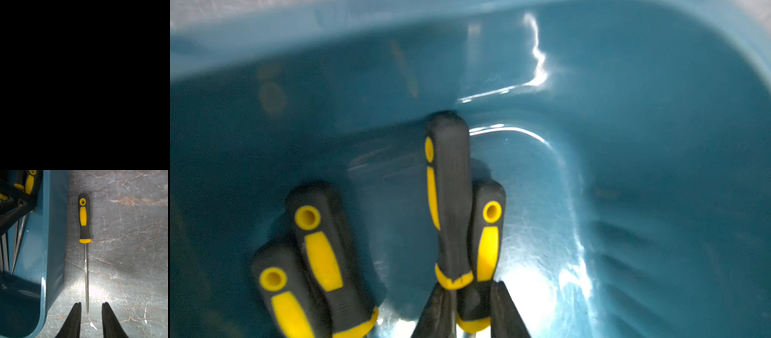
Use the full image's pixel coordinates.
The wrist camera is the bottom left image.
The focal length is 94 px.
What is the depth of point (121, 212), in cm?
13.0
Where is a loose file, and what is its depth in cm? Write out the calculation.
Pixel: (84, 217)
Endpoints: (83, 193), (87, 313)
Apparent size = sqrt((87 - 83)^2 + (313 - 193)^2) = 120 px
Actual size ≈ 17.4 cm
Depth = focal length * actual size / apparent size = 94 * 17.4 / 120 = 13.6 cm
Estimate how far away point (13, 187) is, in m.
0.110
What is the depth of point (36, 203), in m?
0.147
